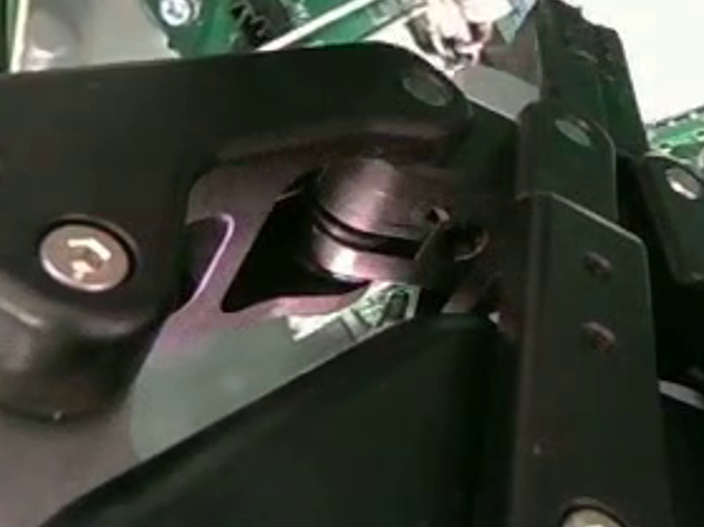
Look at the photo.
Q1. Using depth, how far is the cpu @ (677,21) from pixel (228,26)?
A) 2 inches B) 3 inches C) 8 inches D) 1 inch
A1. B

Q2. How much more remote from the camera is the cpu @ (677,21) than pixel (336,434)? (Unit: inches) Round it.
A2. 4 inches.

Q3. camera to pixel (569,235) distance pls
A) 3 inches B) 5 inches C) 4 inches D) 8 inches
A3. C

Q4. From the viewpoint of this shot, is pixel (228,26) under 4 inches away?
A) No B) Yes
A4. A

